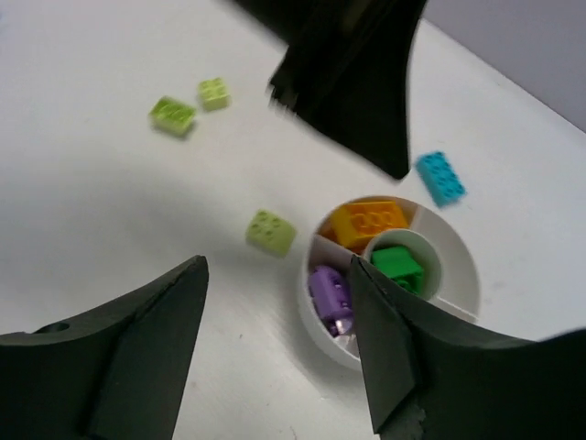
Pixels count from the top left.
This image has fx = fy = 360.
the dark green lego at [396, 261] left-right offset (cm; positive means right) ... 8.7
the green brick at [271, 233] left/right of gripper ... left
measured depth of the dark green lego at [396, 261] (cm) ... 28.4
